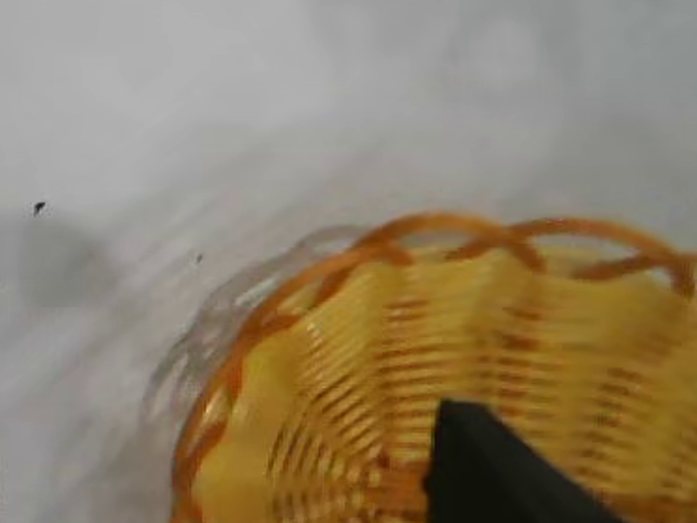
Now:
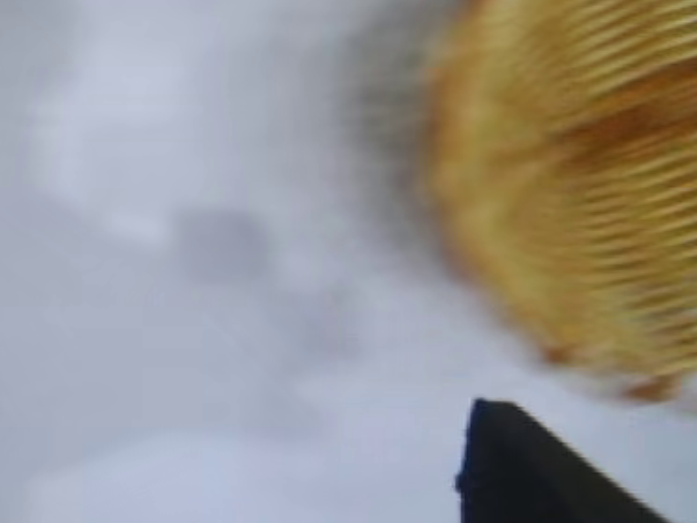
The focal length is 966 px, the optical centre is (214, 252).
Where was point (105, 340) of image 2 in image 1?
out of view
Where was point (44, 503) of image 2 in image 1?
out of view
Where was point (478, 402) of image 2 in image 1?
on the gripper
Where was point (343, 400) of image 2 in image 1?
out of view
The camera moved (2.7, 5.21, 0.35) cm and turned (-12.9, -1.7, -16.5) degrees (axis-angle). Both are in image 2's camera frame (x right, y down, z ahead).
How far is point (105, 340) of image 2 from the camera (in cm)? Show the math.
Same point in image 1: out of view, so can't triangulate
Estimated depth ≈ 26.3 cm
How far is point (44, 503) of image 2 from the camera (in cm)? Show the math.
Same point in image 1: out of view, so can't triangulate
Estimated depth ≈ 27.2 cm
